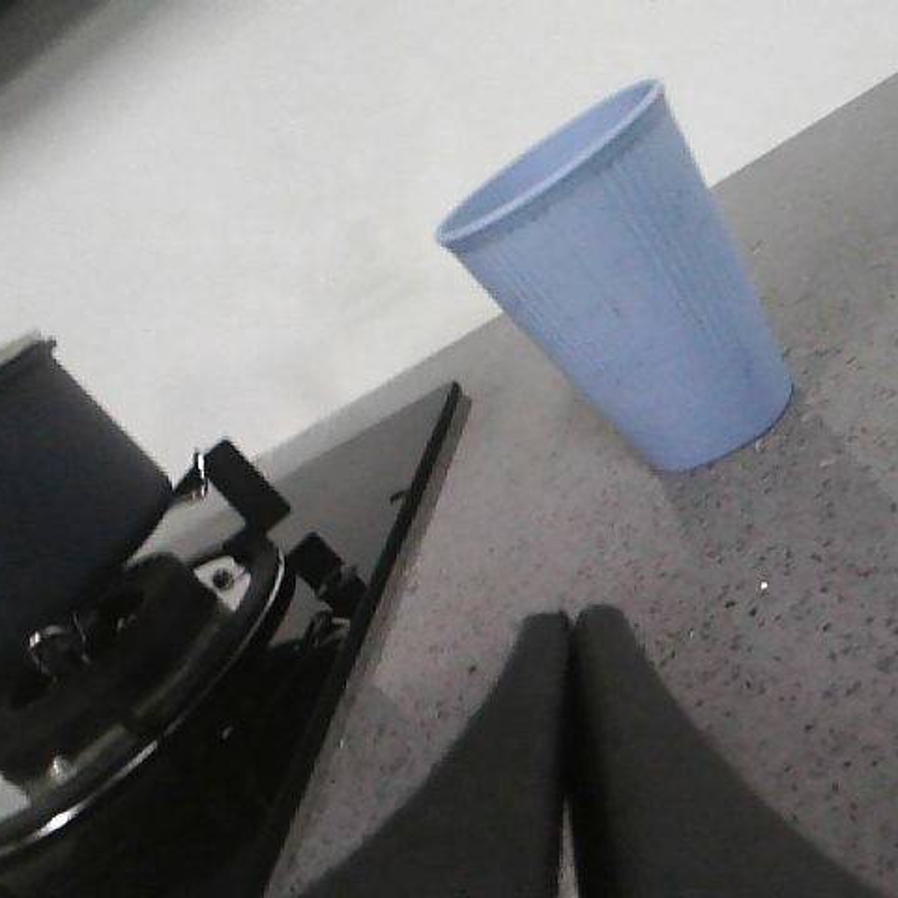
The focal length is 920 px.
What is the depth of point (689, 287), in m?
0.265
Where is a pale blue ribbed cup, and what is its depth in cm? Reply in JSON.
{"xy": [597, 238], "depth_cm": 25.1}
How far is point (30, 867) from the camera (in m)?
0.324
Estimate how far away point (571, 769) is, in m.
0.093
